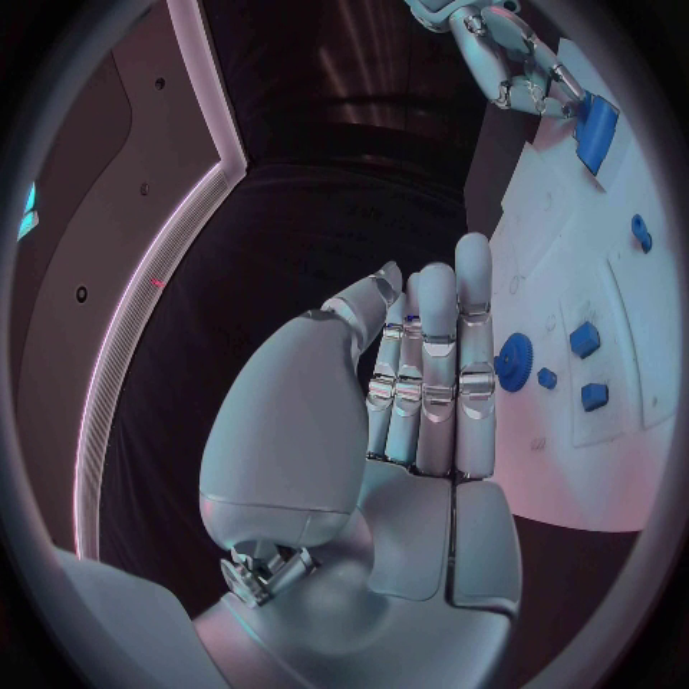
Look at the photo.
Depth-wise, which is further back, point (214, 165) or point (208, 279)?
point (214, 165)

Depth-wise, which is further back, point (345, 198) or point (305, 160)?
point (305, 160)

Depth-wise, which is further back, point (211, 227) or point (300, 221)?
point (211, 227)

